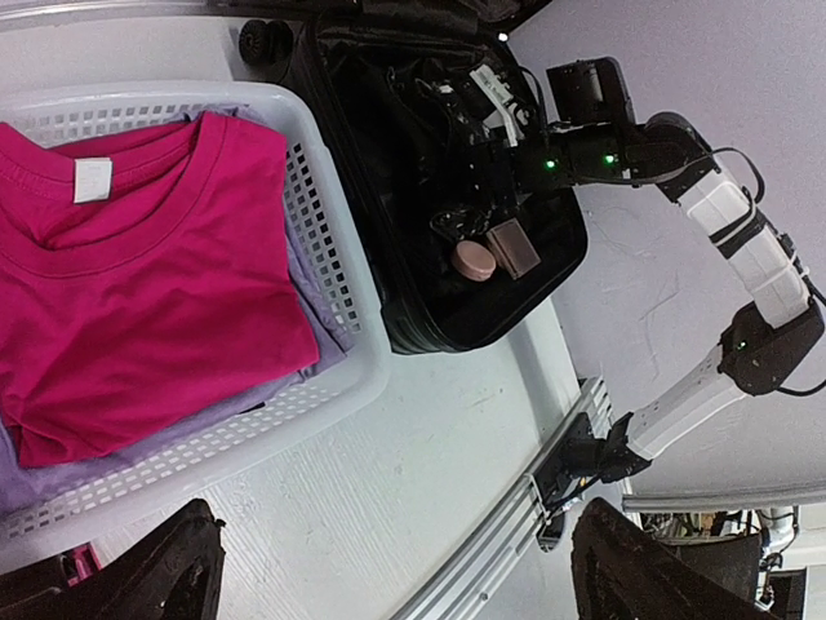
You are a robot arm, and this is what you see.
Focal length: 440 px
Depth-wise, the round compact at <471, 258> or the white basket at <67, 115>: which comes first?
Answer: The white basket.
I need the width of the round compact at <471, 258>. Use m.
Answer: Approximately 0.054 m.
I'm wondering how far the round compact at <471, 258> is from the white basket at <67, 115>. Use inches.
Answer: Approximately 16.5 in.
